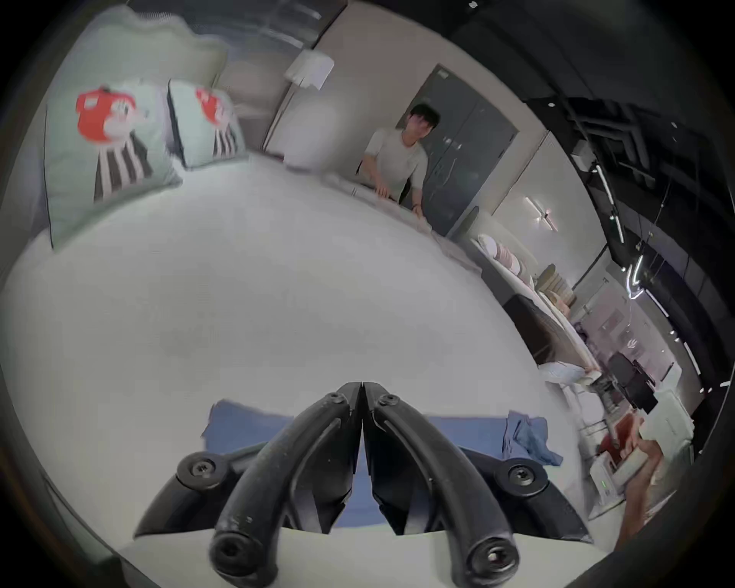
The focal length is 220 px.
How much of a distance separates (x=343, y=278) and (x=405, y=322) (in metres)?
0.161

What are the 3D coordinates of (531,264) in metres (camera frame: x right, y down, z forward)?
(2.848, -0.505, 3.096)

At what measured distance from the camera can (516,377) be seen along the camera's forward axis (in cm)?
53.1

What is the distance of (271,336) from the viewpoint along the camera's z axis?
27.1 centimetres

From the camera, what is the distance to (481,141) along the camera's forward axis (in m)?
2.146

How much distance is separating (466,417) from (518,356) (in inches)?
19.21

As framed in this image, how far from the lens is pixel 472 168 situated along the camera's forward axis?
7.867 feet

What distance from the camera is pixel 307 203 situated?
690 mm

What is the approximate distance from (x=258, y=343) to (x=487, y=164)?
3294 mm

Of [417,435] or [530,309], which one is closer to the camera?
[417,435]

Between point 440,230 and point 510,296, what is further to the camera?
point 440,230

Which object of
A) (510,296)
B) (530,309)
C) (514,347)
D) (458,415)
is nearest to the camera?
(458,415)

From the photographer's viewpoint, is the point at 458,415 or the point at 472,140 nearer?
the point at 458,415

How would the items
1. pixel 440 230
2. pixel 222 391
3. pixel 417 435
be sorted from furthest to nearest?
pixel 440 230 → pixel 222 391 → pixel 417 435

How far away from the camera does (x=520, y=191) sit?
252.8cm

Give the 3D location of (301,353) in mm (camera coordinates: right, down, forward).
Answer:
(-90, 81, 277)

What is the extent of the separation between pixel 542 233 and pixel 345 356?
4240mm

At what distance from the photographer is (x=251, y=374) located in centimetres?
22.0

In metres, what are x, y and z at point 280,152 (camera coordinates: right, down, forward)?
(-1.023, -1.643, 2.049)

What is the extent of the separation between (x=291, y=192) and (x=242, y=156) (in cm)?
38.9

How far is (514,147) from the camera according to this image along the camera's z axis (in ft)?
7.052

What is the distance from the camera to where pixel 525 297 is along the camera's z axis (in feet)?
5.706

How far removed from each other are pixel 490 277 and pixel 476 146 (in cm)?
175.4
